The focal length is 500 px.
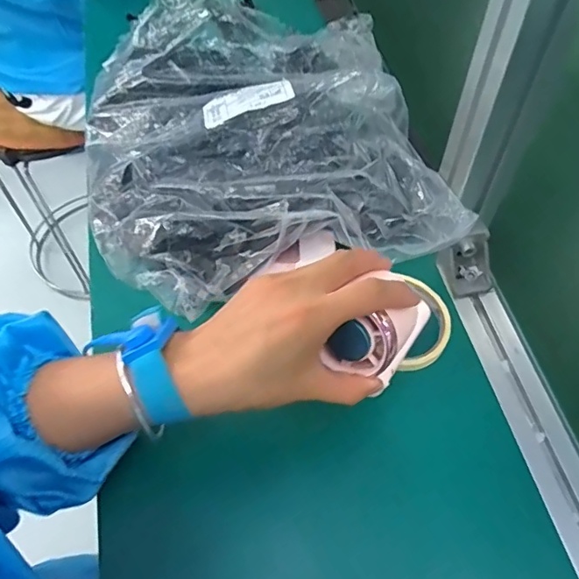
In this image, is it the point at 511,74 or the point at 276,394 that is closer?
the point at 276,394

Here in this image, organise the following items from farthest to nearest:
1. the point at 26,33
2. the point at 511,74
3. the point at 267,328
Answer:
1. the point at 26,33
2. the point at 511,74
3. the point at 267,328

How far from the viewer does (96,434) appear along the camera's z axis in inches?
12.08

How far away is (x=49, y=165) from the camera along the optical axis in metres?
1.43

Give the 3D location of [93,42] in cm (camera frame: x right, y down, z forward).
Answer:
(-28.9, -36.4, 82.1)

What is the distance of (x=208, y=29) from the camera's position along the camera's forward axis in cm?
52.1

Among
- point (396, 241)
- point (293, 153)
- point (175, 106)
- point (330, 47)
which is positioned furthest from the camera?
point (330, 47)

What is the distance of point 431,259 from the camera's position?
456mm

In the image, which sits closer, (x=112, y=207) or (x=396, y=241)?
(x=396, y=241)

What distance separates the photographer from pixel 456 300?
42.7 cm

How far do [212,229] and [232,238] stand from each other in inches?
0.66

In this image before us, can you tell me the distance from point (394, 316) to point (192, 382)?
13.5cm

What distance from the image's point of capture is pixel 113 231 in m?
0.44

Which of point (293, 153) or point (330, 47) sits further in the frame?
point (330, 47)

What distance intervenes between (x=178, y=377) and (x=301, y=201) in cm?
17.2

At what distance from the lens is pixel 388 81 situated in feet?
1.50

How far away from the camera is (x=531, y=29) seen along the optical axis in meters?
0.29

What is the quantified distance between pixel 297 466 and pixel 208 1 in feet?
1.53

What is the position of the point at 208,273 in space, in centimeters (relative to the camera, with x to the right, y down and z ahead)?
(-6.3, -1.1, 41.3)

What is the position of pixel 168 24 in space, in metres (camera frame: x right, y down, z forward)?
(-0.118, -0.261, 0.543)

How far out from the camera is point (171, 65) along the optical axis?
0.53 m

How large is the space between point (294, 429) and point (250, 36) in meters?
0.39

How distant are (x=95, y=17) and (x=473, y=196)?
26.06 inches
